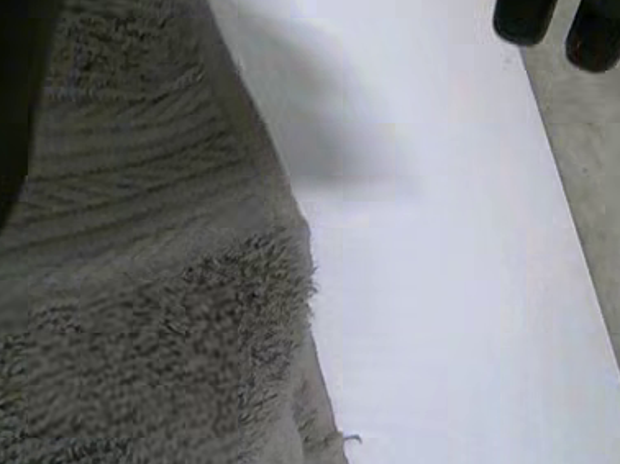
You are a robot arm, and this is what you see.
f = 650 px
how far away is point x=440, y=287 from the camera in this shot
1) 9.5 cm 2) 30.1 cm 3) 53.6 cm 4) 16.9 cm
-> 2)
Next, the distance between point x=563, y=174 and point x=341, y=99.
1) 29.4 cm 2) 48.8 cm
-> 1)
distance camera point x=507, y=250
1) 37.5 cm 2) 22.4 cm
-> 1)
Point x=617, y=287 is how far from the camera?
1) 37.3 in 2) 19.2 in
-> 2)
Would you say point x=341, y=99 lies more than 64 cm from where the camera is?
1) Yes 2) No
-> 2)
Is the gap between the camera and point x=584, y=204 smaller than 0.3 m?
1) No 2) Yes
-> 1)
